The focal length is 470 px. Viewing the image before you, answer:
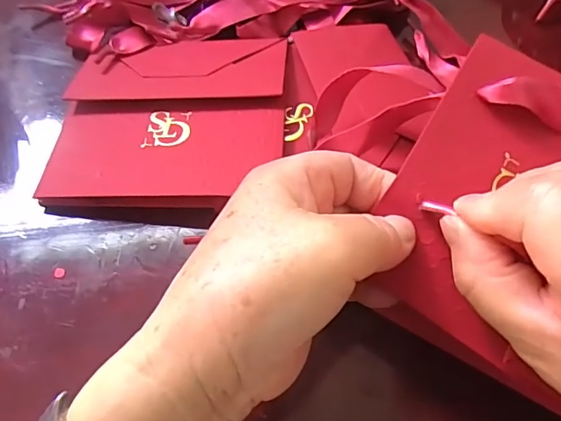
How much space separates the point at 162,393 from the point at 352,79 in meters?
0.185

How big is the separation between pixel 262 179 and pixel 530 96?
5.07 inches

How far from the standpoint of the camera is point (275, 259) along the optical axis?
139mm

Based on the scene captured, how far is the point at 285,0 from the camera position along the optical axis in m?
0.340

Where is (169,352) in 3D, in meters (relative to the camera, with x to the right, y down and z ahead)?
(-0.033, 0.042, 0.135)

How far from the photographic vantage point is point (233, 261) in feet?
0.469

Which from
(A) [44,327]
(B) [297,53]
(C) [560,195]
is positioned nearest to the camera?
(C) [560,195]

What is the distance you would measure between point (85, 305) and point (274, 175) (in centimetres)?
12.5

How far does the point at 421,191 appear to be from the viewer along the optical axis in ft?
0.618

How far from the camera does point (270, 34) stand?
33.4 centimetres

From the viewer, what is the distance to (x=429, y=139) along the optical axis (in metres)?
0.196

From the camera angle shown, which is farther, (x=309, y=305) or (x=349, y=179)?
(x=349, y=179)

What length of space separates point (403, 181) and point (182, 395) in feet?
0.380

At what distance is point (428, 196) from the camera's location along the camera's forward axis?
0.614 feet

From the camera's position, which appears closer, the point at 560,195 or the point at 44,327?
the point at 560,195

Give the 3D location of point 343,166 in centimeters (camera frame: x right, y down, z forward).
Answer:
(2.5, -1.8, 18.9)

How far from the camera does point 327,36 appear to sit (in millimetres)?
318

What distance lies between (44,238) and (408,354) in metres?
0.209

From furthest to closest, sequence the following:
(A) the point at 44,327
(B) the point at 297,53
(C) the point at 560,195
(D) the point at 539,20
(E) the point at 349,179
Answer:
(D) the point at 539,20, (B) the point at 297,53, (A) the point at 44,327, (E) the point at 349,179, (C) the point at 560,195

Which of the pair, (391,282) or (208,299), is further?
(391,282)

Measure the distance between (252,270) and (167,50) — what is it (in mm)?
241

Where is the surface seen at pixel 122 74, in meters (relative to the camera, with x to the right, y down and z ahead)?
(-0.106, -0.091, 0.306)

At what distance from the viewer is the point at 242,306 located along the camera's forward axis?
13.6cm
